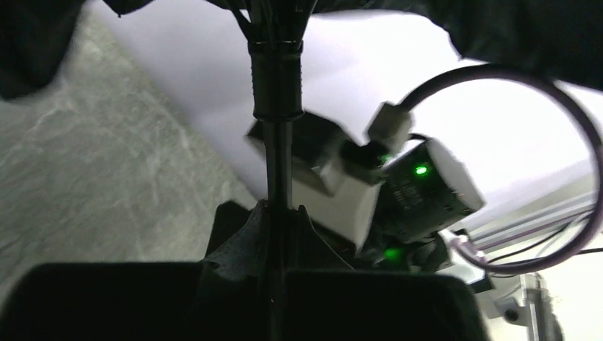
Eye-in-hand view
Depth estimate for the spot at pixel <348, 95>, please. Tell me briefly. It's roughly 55.4cm from the lens.
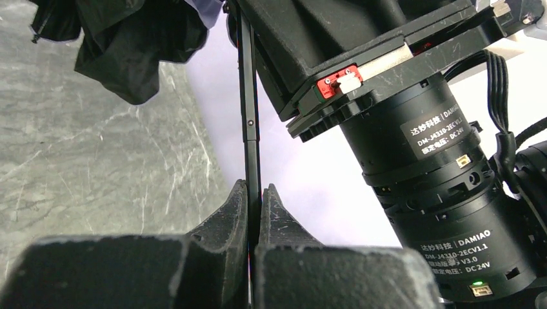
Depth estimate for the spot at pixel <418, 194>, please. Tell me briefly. It's roughly 13.1cm from the lens.
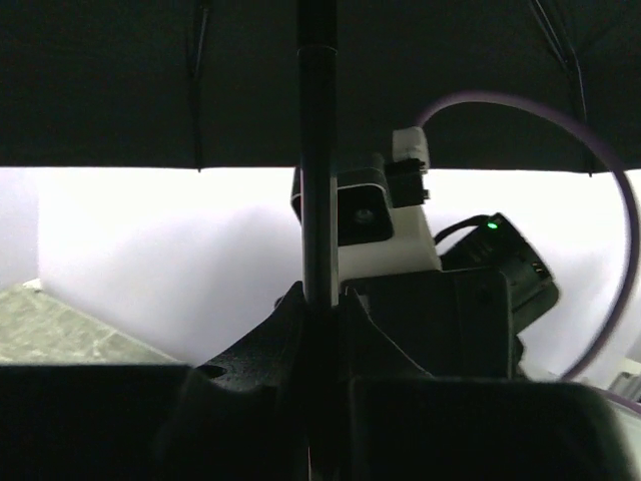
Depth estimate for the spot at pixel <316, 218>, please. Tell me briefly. It's roughly 10.9cm from the lens.
